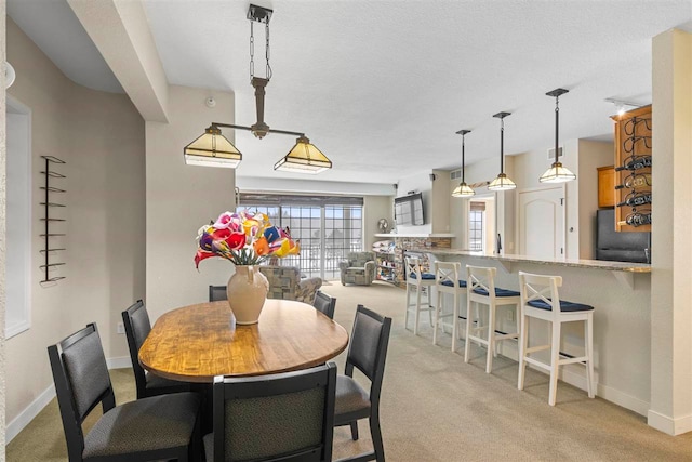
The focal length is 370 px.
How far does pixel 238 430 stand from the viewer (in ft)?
3.58

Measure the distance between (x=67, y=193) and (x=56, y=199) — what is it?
0.18 m

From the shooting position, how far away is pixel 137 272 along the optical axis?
3451 mm

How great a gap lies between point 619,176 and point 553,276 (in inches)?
45.5

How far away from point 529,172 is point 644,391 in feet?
13.7

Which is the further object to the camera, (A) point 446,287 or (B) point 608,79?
(A) point 446,287

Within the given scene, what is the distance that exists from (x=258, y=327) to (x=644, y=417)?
2642 mm

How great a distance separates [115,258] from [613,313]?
13.6ft

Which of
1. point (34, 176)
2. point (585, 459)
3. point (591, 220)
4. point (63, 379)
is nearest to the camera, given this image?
point (63, 379)

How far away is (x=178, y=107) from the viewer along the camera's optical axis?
10.7 ft

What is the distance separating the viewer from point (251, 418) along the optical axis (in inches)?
43.2

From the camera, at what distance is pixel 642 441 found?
2.23 meters

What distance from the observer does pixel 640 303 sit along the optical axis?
2592mm

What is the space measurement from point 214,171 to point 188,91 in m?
0.73

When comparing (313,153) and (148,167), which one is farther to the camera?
(148,167)

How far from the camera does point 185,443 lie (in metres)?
1.41

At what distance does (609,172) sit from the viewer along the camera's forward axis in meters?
5.25

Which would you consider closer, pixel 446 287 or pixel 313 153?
pixel 313 153

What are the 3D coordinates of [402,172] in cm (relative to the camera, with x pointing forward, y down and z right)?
(805, -126, 122)

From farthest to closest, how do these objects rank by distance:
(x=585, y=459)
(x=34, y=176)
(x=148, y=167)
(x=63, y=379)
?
(x=148, y=167) > (x=34, y=176) > (x=585, y=459) > (x=63, y=379)

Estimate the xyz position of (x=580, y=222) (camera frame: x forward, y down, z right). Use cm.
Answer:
(530, -12, 332)

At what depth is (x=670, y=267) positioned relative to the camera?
235 centimetres

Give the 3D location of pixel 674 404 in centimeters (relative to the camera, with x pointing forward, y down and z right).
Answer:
(232, 107, 204)
